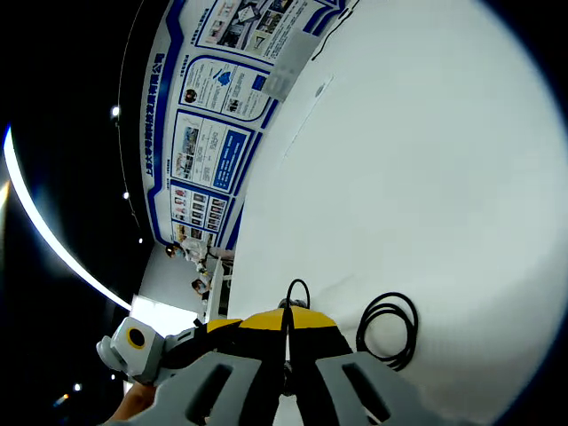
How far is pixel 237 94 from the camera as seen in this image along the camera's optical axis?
170.9cm

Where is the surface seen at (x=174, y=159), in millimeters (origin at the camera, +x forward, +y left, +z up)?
(2275, 1645, 879)

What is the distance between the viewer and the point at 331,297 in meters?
0.152

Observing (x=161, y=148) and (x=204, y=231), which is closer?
(x=161, y=148)

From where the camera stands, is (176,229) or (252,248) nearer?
(252,248)

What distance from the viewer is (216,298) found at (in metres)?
1.770

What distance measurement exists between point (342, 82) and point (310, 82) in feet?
0.971

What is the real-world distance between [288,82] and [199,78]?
1.467 meters

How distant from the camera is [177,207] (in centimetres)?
301.9

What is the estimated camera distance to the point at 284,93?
33.27 inches

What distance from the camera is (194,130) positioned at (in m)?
1.983

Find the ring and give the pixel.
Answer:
[296,291]

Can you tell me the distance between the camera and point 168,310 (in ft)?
10.182

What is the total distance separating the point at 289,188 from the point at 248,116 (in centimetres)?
202.9

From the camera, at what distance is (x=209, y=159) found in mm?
2357

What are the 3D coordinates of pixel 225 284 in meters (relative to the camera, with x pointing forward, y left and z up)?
(2.005, 0.714, -0.748)

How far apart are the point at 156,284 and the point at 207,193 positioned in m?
2.537

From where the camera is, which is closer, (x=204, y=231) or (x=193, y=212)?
(x=193, y=212)
